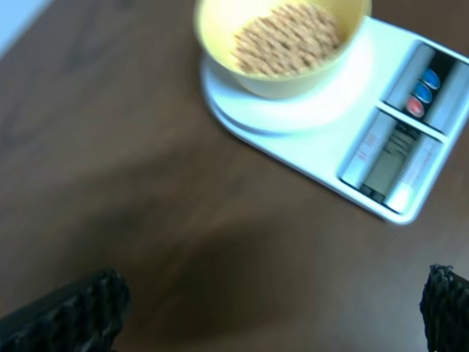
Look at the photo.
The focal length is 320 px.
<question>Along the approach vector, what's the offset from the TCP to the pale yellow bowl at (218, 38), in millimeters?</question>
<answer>195 mm.</answer>
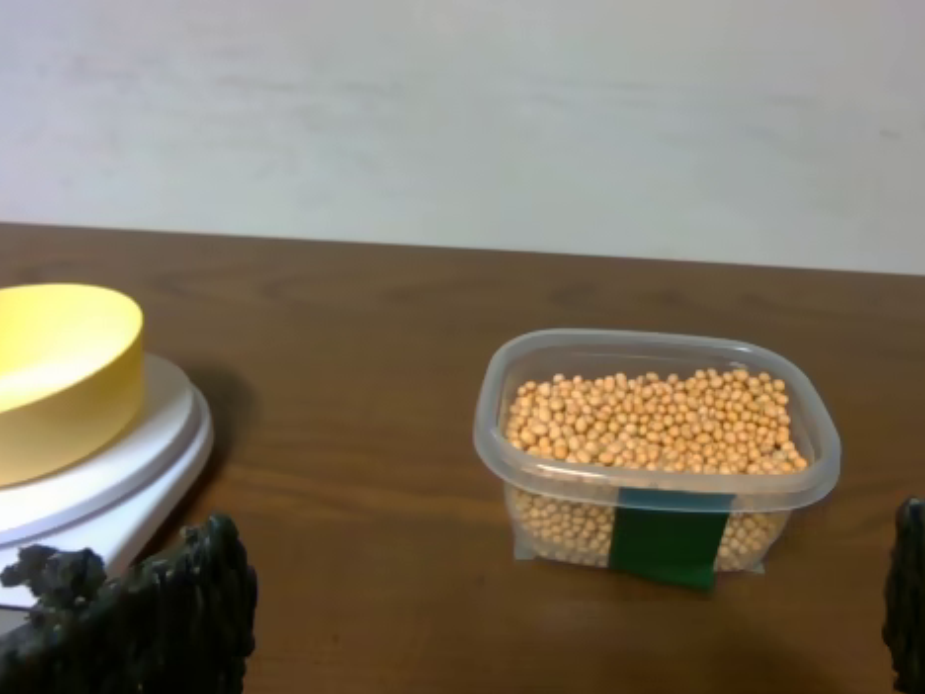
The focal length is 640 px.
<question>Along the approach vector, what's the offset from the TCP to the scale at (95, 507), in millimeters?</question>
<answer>153 mm.</answer>
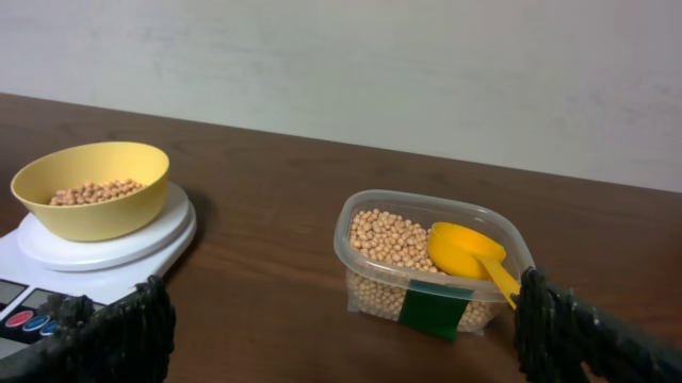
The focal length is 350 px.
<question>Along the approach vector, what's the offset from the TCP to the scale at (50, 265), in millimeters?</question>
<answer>156 mm.</answer>
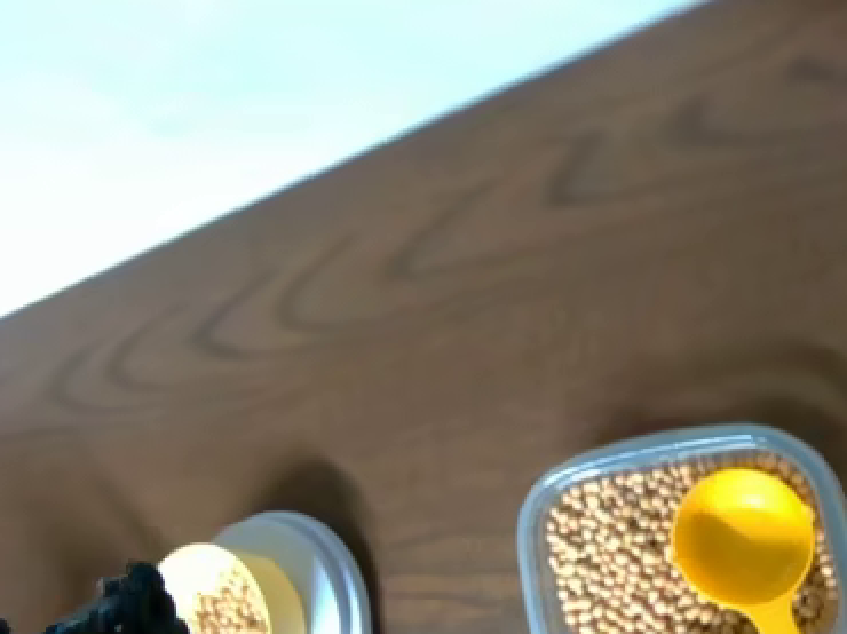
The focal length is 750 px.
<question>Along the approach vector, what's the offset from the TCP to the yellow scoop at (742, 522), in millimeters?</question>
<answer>221 mm.</answer>
